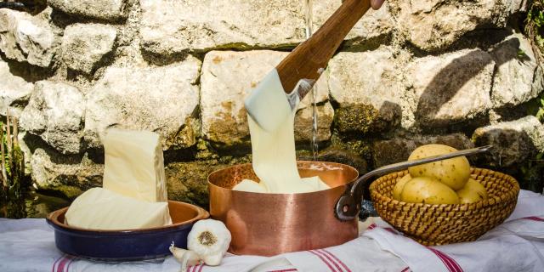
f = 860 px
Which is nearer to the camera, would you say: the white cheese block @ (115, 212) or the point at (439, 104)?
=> The white cheese block @ (115, 212).
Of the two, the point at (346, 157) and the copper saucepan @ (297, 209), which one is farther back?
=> The point at (346, 157).
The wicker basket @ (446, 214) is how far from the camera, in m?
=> About 1.17 m.
